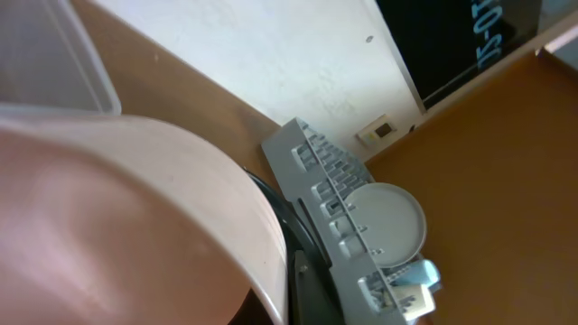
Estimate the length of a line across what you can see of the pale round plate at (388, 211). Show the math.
Actual size ~ 18.3 cm
Edges: (371, 183), (410, 258)
Apparent size = sqrt((410 - 371)**2 + (258 - 183)**2) = 85 px
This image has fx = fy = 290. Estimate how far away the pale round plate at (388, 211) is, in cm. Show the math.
Depth = focal length * actual size / apparent size = 290 * 18.3 / 85 = 62.4 cm
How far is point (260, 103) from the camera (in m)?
0.784
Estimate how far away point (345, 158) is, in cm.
95.2
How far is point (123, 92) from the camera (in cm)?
40.5
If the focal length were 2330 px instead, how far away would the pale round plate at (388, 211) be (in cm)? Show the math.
Depth = focal length * actual size / apparent size = 2330 * 18.3 / 85 = 501.6 cm
